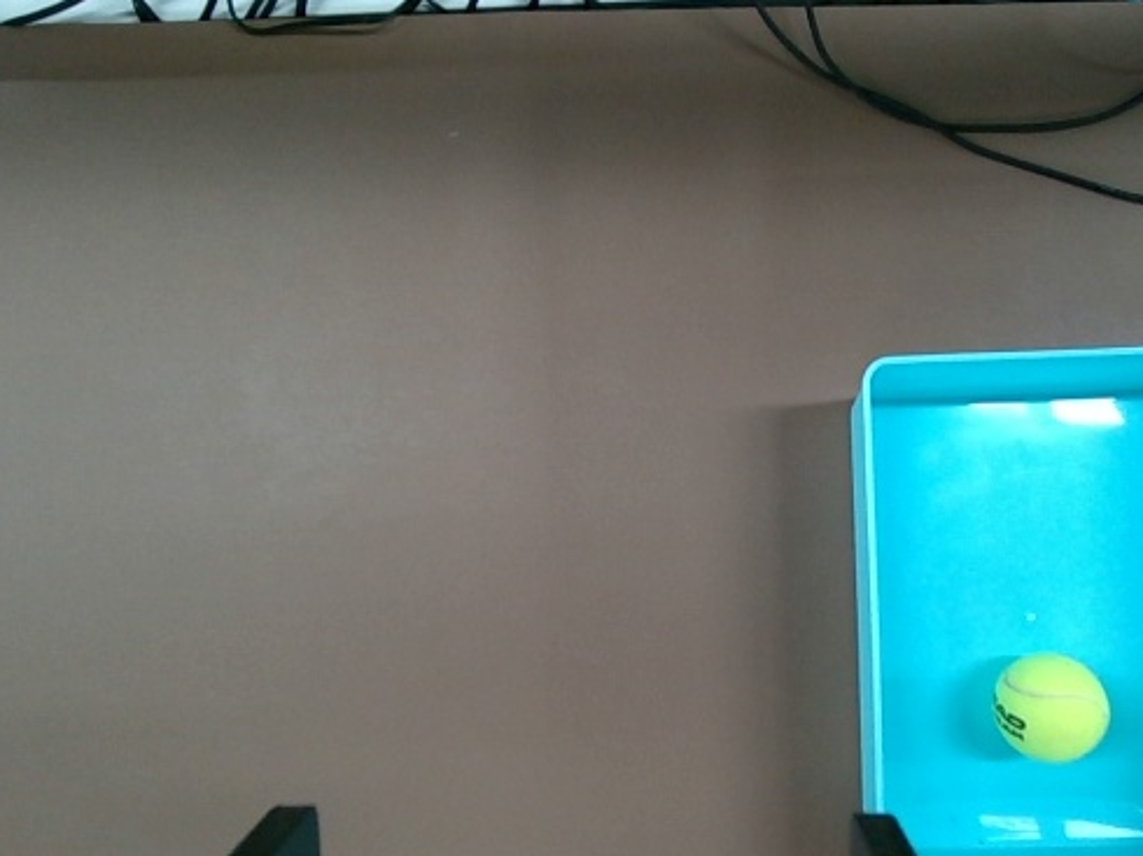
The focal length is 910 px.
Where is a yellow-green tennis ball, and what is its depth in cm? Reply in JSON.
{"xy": [1053, 712], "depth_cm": 52.5}
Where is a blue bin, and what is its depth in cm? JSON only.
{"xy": [1104, 507], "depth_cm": 58.6}
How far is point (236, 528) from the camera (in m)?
0.62
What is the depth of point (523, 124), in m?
0.61
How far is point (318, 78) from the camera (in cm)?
62.2
